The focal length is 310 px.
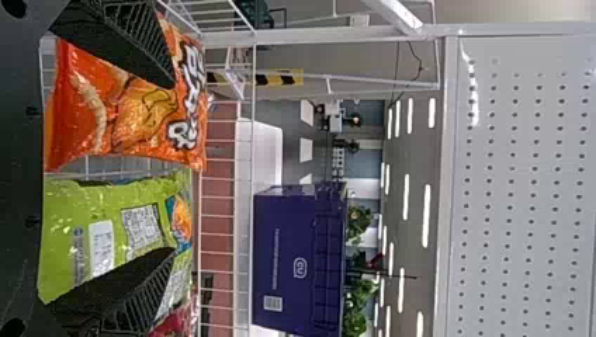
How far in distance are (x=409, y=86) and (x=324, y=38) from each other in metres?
1.284

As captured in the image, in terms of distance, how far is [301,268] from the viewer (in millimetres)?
1066

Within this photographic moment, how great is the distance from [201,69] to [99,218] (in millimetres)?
194

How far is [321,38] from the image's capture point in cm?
40.8

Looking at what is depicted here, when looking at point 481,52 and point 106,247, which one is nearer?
point 106,247

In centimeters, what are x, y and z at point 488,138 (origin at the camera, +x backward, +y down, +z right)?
(-37.6, -3.6, 23.7)

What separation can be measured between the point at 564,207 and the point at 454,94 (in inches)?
7.51

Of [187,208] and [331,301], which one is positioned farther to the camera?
[331,301]

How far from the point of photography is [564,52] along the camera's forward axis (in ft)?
1.176

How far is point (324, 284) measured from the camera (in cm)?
104.7

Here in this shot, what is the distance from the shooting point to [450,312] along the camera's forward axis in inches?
15.70

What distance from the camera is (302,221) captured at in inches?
41.49

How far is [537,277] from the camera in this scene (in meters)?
0.379

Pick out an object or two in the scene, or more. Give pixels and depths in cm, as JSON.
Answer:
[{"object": "green bag", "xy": [106, 216], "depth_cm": 23.1}, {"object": "orange bag", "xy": [127, 111], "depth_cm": 23.9}]

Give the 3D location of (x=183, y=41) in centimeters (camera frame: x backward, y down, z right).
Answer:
(-30.9, -12.9, -11.7)

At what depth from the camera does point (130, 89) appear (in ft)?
0.754

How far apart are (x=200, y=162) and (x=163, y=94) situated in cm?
13.6

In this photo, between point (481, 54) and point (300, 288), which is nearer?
point (481, 54)
